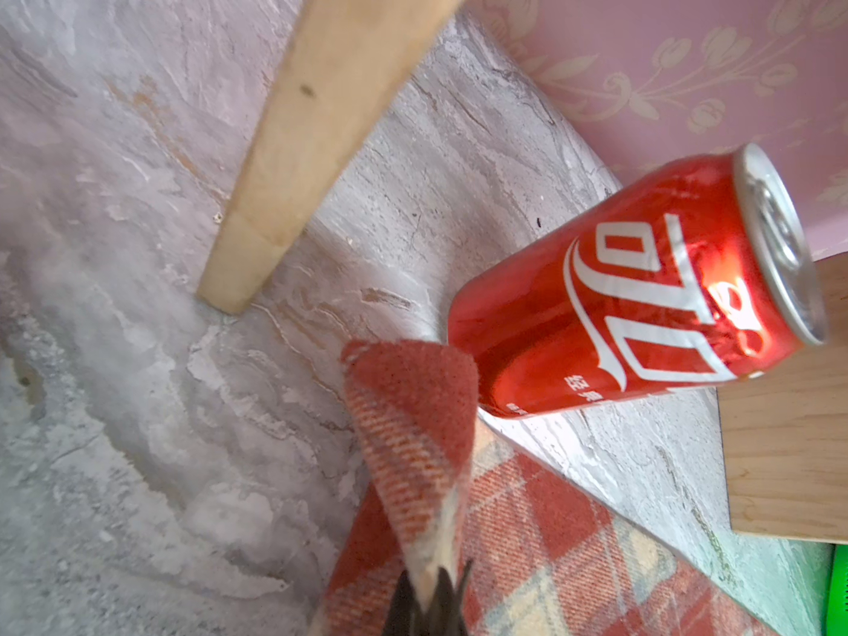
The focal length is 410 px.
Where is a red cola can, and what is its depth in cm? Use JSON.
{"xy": [665, 293], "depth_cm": 10.8}
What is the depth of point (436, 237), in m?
0.198
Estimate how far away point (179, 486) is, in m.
0.117
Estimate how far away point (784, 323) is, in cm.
10.0
